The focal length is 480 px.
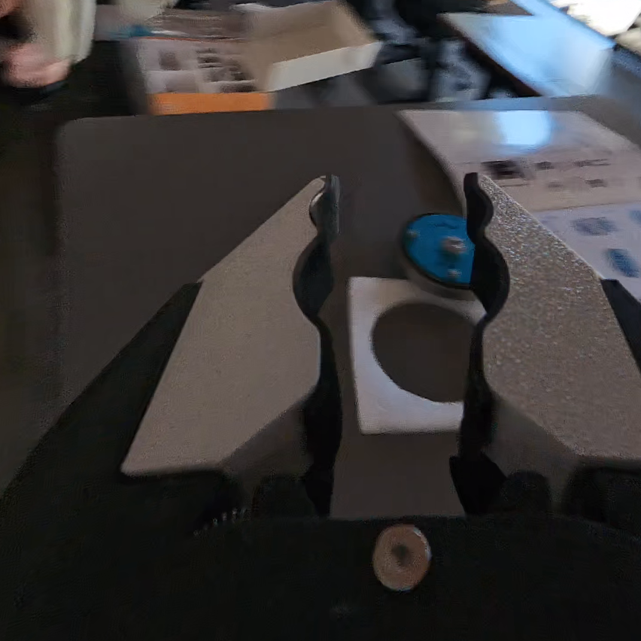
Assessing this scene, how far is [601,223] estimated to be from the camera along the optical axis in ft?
1.482

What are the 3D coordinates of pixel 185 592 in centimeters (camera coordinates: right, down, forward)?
(-1.2, 2.5, 5.8)

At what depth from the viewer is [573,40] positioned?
79.36 inches

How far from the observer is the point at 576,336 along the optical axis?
0.077 m

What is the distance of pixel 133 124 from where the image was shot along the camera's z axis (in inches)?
18.97

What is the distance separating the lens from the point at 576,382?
2.78 inches

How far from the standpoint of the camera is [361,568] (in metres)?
0.056

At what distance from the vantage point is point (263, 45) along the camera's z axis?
4.653 feet

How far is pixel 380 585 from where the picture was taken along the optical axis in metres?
0.055

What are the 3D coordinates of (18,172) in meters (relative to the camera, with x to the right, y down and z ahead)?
(-1.200, -0.647, 2.148)

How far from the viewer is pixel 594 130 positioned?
56.4 centimetres

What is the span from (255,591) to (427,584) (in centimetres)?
1.7

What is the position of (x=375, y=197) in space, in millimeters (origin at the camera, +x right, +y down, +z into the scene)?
(56, -123, 448)
